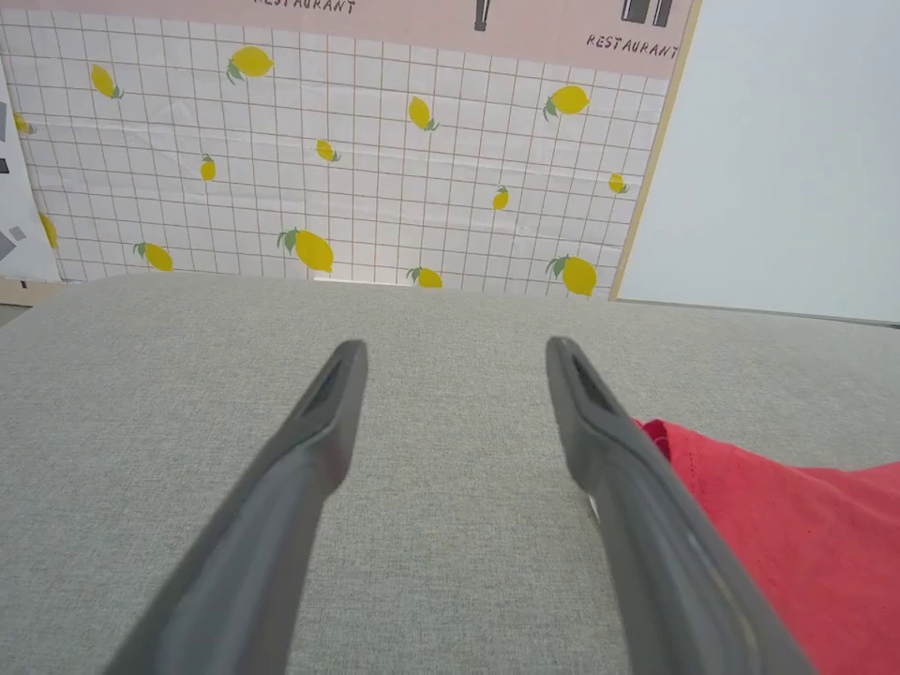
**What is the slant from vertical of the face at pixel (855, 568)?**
84°

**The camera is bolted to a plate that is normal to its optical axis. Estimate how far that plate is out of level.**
57°

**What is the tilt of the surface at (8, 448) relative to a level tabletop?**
0°

